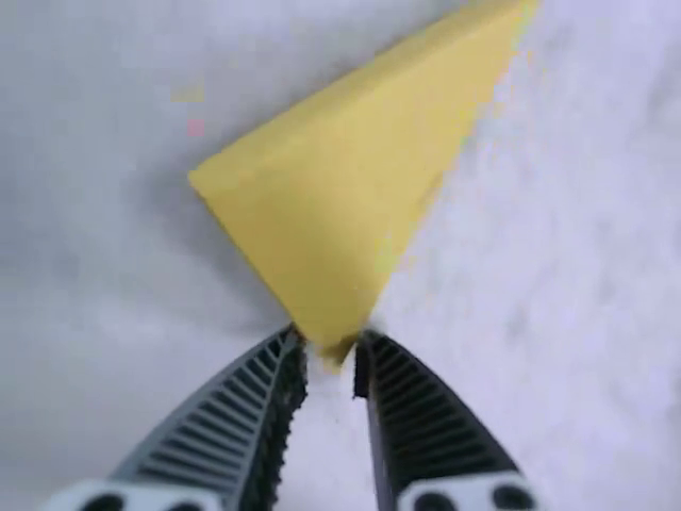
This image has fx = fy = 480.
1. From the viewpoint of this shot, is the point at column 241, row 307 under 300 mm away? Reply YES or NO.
YES.
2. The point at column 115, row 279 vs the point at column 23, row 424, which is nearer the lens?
point at column 115, row 279
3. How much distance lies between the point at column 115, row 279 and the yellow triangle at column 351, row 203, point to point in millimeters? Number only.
62
